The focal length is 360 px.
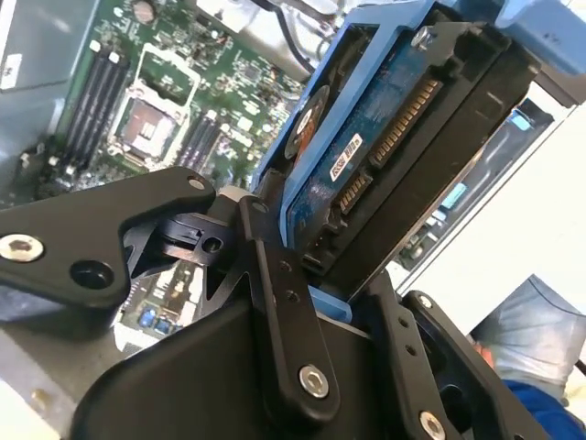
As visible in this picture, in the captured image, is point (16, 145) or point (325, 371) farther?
point (16, 145)

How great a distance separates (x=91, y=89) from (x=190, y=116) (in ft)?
0.375

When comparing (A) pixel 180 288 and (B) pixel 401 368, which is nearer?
(B) pixel 401 368

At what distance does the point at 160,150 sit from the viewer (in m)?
0.446

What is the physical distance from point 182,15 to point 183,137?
131mm

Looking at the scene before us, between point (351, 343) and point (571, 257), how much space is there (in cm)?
83.3

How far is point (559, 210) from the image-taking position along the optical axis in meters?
0.537

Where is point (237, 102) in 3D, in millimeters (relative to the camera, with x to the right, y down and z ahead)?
(-66, -143, 426)

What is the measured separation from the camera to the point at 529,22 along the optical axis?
0.240 feet

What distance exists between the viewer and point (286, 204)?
12.7cm

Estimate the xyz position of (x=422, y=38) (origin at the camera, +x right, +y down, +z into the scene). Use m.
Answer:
(0.035, -0.049, 0.096)

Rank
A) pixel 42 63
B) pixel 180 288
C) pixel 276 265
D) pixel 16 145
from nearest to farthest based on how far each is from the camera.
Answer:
pixel 276 265 → pixel 42 63 → pixel 16 145 → pixel 180 288

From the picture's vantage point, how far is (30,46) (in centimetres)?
30.4

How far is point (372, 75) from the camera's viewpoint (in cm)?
11.3

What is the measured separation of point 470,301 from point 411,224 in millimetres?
594

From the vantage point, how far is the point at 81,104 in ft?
1.371

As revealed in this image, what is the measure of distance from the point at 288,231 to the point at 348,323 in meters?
0.035

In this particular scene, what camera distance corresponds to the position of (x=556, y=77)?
28.1 cm

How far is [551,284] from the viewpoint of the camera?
763mm

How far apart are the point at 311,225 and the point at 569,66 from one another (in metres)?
0.071

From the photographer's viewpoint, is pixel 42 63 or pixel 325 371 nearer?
pixel 325 371

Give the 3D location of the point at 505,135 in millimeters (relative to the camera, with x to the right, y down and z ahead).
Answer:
(205, -85, 346)

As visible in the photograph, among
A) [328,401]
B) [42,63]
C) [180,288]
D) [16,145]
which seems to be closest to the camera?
[328,401]
